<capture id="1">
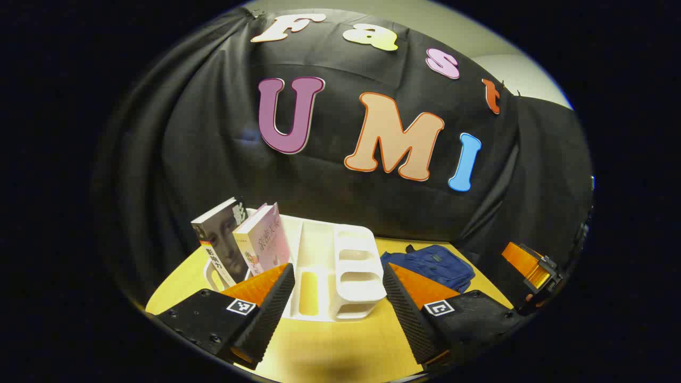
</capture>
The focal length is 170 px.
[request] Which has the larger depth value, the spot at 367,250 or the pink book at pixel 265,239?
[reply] It would be the spot at 367,250.
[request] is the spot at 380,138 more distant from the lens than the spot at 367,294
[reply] yep
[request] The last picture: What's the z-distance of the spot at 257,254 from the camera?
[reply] I'd say 0.24 meters.
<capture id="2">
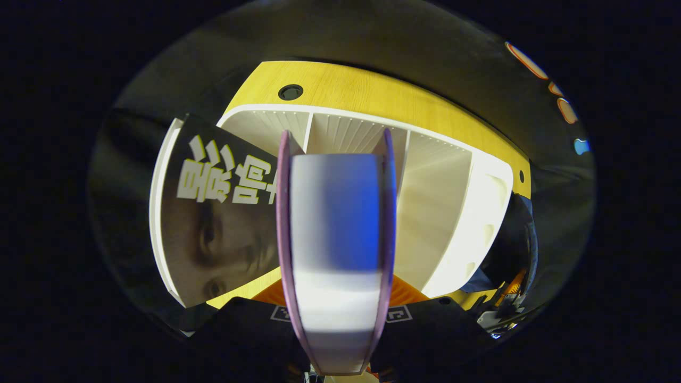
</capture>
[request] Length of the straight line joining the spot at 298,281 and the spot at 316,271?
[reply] 0.01 meters or so.
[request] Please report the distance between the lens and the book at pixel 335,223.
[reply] The book at pixel 335,223 sits about 0.07 meters away.
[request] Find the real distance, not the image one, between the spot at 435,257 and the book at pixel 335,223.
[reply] My estimate is 0.17 meters.
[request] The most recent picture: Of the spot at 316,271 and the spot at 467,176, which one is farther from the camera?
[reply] It would be the spot at 467,176.
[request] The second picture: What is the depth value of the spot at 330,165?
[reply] 0.07 meters from the camera.
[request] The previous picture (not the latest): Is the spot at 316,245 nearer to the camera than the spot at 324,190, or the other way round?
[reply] It's the spot at 316,245.
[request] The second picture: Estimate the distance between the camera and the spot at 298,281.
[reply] Its depth is about 0.07 meters.
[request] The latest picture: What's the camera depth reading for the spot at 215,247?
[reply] 0.10 meters or so.
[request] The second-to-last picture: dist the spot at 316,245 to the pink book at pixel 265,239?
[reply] Around 0.19 meters, point to point.
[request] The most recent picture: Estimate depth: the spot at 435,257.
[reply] Roughly 0.17 meters from the viewpoint.
